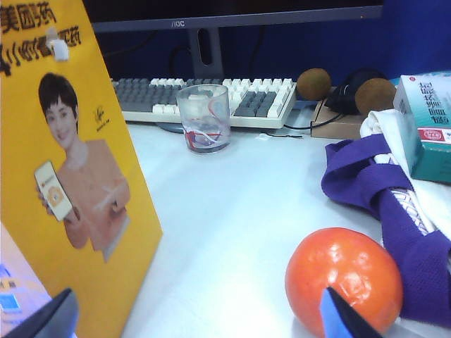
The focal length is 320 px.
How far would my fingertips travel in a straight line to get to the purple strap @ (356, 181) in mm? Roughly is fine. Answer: 281
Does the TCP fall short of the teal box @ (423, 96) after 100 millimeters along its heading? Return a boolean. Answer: True
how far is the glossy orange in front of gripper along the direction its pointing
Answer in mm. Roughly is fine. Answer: 86
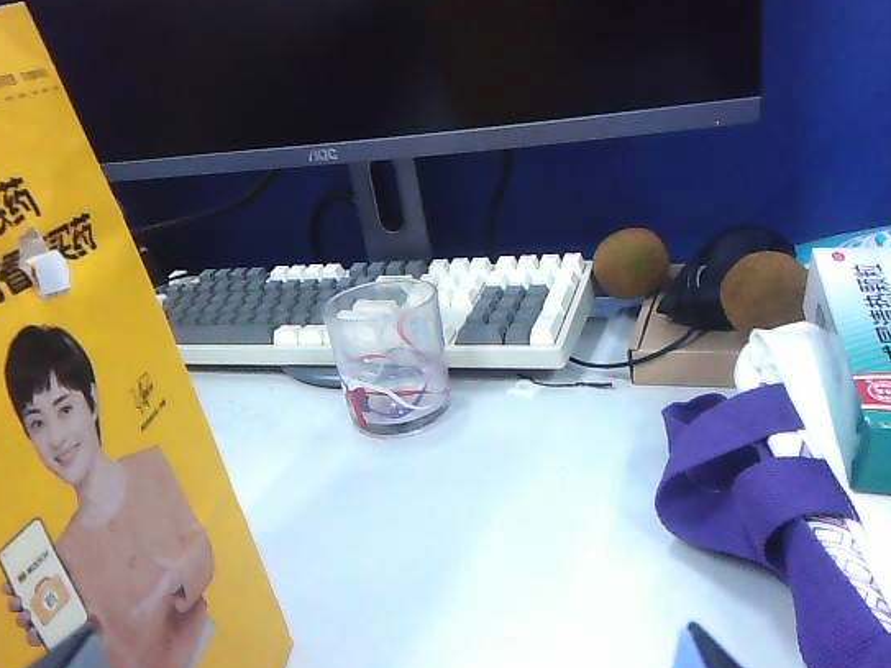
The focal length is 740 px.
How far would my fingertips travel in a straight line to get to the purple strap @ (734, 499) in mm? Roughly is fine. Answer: 277
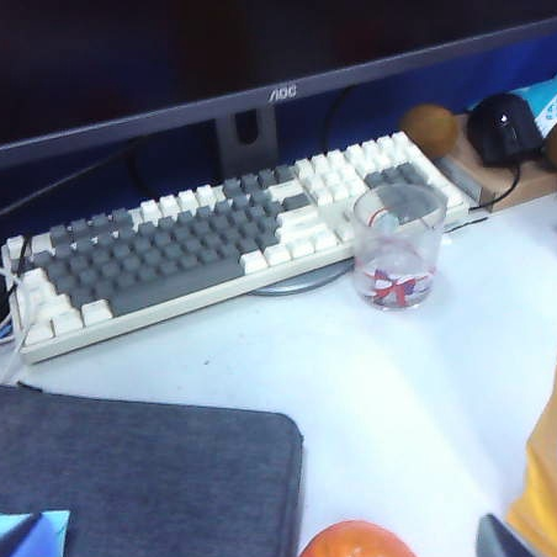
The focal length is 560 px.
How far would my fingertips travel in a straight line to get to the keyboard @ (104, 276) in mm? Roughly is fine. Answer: 447
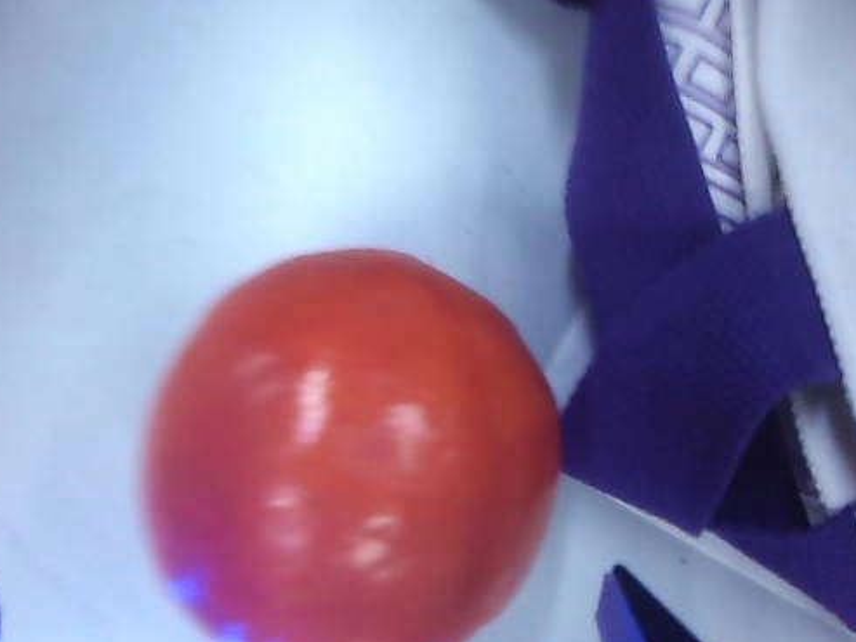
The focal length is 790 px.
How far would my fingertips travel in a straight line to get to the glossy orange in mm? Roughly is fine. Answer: 28
